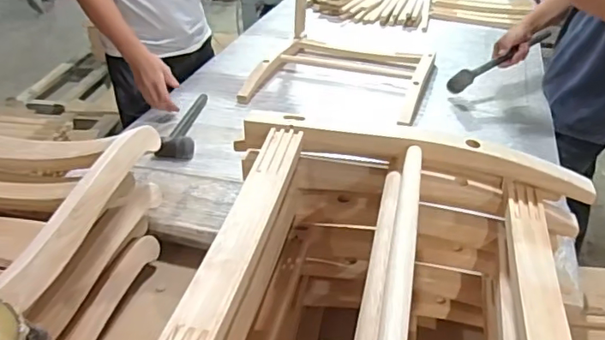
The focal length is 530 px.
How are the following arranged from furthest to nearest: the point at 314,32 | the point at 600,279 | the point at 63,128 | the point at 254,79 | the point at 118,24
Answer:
the point at 63,128, the point at 314,32, the point at 254,79, the point at 118,24, the point at 600,279

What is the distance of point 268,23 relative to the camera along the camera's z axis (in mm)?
2046

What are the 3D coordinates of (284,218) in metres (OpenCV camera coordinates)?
(-0.021, 0.060, 0.662)

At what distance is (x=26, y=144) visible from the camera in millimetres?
966

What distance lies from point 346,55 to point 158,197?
908mm

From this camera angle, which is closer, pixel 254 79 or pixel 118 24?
pixel 118 24

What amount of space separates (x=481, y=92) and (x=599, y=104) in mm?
312

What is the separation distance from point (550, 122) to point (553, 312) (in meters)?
0.96

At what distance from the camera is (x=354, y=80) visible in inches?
62.90

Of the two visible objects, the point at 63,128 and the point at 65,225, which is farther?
the point at 63,128

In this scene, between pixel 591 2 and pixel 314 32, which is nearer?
pixel 591 2

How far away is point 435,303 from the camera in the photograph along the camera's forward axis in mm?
822

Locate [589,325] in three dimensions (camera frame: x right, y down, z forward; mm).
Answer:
(487, 262, 862)

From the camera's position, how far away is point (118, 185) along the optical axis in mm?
862

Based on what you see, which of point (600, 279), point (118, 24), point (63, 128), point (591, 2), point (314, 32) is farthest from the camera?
point (63, 128)

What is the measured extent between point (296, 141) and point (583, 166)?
42.09 inches

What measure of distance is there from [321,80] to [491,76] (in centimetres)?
52.1

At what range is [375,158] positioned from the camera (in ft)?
2.29

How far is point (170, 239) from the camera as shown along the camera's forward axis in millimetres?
1045

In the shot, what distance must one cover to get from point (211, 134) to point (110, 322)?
54.2cm

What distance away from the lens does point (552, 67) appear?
4.748 feet

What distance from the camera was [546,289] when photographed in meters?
0.53

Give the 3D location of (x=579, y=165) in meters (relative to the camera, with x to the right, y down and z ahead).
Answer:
(0.772, -0.013, 1.401)
